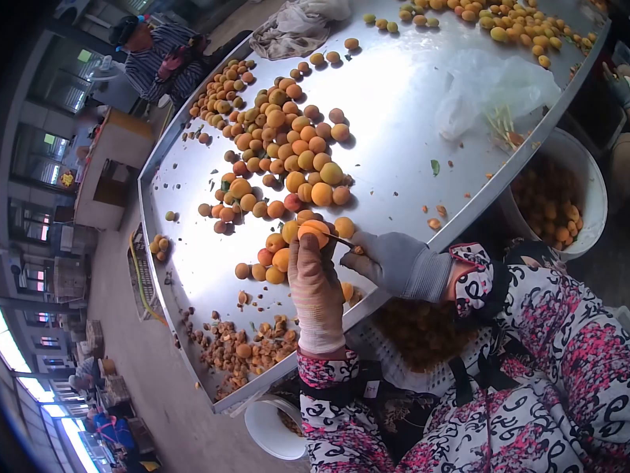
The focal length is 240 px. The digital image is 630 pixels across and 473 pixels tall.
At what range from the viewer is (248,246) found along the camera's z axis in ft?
1.846

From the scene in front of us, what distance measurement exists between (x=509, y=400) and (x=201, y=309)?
0.721 m

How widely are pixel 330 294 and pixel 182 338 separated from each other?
0.604m

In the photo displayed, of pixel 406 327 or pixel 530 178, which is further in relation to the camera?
pixel 406 327

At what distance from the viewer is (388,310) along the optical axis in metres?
0.685

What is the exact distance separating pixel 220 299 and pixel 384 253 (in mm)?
481

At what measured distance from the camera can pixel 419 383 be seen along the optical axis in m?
0.551

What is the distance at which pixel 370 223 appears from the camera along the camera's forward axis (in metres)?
0.437

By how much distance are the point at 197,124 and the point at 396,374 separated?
109.8 centimetres

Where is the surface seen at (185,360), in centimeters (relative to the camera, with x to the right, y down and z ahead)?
(-39.2, 35.6, 56.7)

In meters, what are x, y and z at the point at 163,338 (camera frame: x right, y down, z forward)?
(-1.145, 0.734, 1.411)

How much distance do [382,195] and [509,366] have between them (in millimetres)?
394

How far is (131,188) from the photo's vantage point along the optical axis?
2.264m

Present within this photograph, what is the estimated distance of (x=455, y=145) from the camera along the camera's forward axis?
1.223ft

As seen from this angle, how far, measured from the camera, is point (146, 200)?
2.925 feet

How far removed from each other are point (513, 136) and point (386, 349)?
0.620 metres

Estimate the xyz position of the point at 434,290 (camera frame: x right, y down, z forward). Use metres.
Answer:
(0.126, 0.057, 0.230)

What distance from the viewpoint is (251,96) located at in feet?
2.208

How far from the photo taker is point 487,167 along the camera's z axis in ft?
1.114

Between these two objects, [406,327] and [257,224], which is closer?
[257,224]

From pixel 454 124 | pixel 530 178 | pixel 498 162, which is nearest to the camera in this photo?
pixel 498 162

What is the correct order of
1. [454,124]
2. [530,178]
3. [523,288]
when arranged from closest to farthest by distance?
[523,288] < [454,124] < [530,178]

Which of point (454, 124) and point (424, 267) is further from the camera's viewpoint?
point (454, 124)
